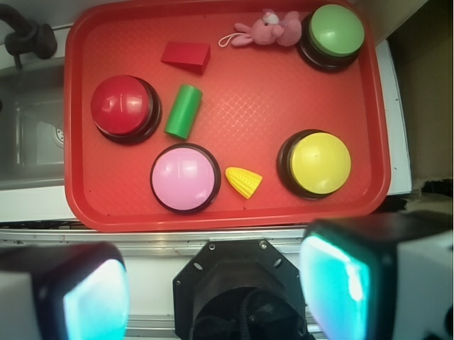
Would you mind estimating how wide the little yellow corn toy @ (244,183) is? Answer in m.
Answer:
about 0.028 m
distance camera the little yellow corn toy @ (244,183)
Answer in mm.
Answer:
about 295 mm
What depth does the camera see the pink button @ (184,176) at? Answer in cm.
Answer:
about 27.2 cm
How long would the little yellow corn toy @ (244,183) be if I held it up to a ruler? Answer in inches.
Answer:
about 1.8 in
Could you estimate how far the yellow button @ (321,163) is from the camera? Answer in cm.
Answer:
about 27.8 cm
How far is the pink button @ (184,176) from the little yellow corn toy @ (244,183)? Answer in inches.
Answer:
about 3.0 in
